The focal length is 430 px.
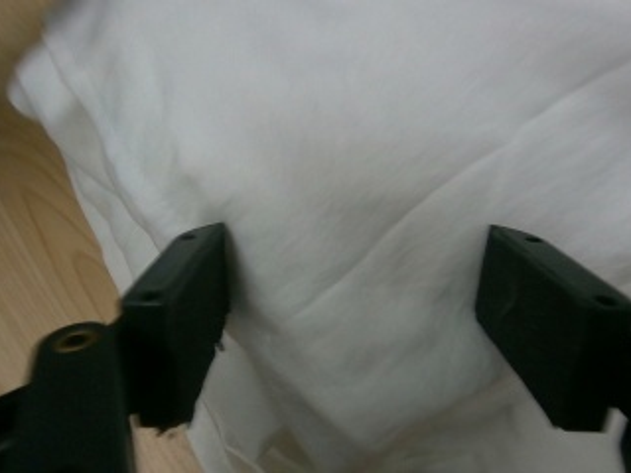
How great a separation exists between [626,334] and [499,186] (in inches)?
2.53

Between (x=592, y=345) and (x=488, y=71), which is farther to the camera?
(x=488, y=71)

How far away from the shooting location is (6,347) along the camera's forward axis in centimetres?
16.5

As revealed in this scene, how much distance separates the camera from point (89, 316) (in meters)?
0.170

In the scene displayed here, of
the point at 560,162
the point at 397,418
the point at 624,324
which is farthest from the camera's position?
the point at 560,162

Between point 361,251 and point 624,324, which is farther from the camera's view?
point 361,251

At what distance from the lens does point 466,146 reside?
12.9 centimetres

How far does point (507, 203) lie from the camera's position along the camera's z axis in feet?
0.393

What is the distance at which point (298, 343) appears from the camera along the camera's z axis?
10.4cm

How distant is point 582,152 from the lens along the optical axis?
13.1cm

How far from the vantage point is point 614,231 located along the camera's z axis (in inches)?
4.79

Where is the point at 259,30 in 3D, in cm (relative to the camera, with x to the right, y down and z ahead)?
(-1.9, -7.1, 14.7)

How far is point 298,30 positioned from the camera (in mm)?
147

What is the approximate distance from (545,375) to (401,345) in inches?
1.28

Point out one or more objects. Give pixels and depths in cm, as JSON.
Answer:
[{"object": "creased cloth", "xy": [407, 148], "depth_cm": 12.8}]

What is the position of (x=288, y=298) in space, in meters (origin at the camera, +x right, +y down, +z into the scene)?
(-0.007, 0.015, 0.106)

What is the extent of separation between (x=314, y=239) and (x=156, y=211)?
5.2cm

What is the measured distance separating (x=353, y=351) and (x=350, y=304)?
0.011m
